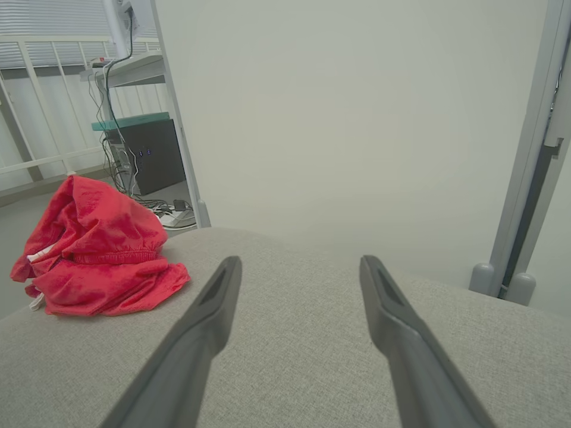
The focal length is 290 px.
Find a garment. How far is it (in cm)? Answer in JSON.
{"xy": [96, 265], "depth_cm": 37.2}
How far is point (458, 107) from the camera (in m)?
0.537
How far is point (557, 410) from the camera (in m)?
0.213
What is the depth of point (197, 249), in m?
0.521
